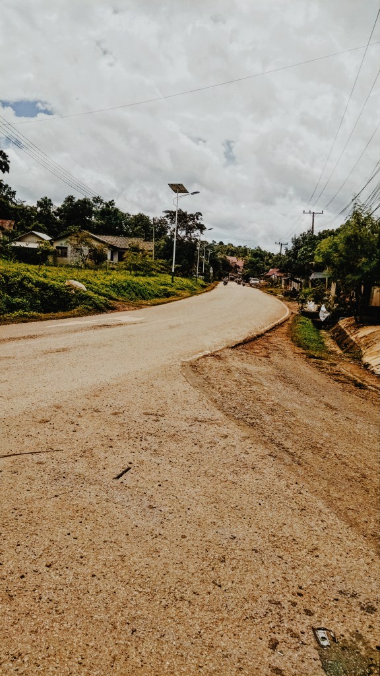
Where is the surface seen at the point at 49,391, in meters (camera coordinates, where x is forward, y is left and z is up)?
(4.52, 2.00, -0.77)

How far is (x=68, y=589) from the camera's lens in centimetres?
180

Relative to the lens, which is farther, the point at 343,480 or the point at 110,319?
the point at 110,319

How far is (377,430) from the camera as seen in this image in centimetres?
465

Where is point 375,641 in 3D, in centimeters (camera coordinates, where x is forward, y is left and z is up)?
(174, -101, -166)

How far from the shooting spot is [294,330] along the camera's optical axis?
13664mm

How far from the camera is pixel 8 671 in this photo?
1415 mm

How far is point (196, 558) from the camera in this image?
2111 millimetres

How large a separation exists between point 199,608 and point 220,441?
6.42ft

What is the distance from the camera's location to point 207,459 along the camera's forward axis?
3.29m

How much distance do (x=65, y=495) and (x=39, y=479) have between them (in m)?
0.32

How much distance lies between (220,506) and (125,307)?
47.4ft

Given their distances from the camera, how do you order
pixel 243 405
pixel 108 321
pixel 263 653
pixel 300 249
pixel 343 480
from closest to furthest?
pixel 263 653
pixel 343 480
pixel 243 405
pixel 108 321
pixel 300 249

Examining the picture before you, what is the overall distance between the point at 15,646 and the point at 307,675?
1.41 m

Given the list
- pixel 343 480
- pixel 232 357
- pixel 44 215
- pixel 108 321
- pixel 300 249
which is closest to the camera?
pixel 343 480

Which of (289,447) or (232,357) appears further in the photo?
(232,357)

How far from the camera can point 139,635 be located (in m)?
1.62

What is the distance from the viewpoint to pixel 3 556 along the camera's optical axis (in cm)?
196

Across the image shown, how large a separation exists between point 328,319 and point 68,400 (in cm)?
1466

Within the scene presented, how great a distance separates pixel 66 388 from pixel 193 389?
1.99m

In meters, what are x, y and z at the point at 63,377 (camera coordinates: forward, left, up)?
(5.15, 2.06, -0.65)

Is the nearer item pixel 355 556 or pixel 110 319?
pixel 355 556

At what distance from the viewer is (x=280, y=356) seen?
8773 millimetres
